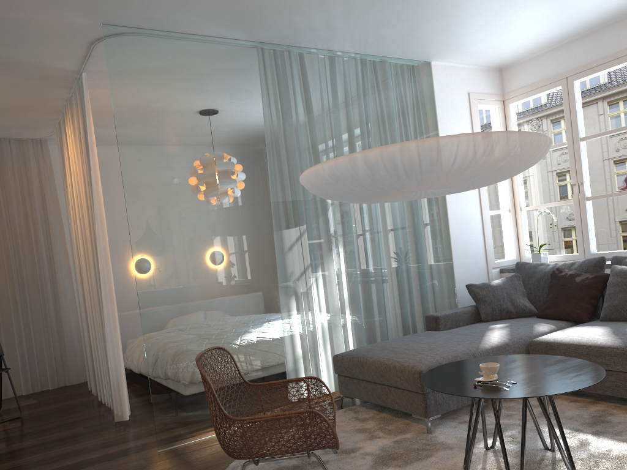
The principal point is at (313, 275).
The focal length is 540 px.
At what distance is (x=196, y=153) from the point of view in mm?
3756

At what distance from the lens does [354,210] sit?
4443 millimetres

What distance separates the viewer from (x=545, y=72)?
16.5 feet

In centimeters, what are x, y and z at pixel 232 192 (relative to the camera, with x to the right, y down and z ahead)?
(-58, -60, 388)

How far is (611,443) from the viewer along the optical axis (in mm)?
2794

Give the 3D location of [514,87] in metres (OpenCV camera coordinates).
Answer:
(1.98, -1.85, 5.32)

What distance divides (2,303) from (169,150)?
3298 mm

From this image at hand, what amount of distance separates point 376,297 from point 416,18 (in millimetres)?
2156

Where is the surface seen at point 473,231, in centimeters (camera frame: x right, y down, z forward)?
(152, -43, 517)

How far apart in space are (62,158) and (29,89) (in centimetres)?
104

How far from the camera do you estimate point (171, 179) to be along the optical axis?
12.0 ft

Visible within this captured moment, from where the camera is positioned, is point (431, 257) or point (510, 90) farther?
point (510, 90)

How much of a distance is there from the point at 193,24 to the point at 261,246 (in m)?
1.57

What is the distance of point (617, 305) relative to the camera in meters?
3.82

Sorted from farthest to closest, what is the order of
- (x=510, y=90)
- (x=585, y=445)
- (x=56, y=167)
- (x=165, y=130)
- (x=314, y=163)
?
1. (x=56, y=167)
2. (x=510, y=90)
3. (x=314, y=163)
4. (x=165, y=130)
5. (x=585, y=445)

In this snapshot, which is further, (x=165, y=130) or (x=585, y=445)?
(x=165, y=130)

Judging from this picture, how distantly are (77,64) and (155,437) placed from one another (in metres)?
2.82

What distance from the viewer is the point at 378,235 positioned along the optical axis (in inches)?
180

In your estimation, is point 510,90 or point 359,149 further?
point 510,90

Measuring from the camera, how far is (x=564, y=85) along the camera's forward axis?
16.0 feet

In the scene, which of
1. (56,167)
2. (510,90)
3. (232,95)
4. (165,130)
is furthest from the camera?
(56,167)

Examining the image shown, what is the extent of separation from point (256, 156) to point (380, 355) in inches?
66.8

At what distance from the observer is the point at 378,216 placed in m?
4.57
